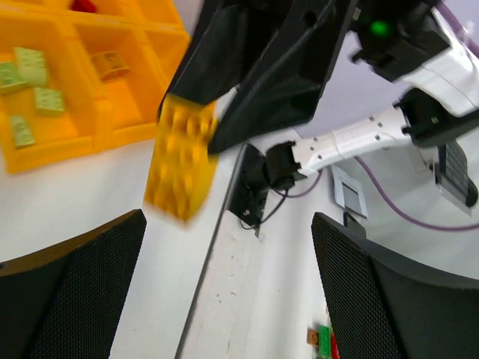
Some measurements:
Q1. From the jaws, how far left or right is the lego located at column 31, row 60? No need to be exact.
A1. 28 cm to the left.

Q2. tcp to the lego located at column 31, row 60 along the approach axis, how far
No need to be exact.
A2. 29 cm.

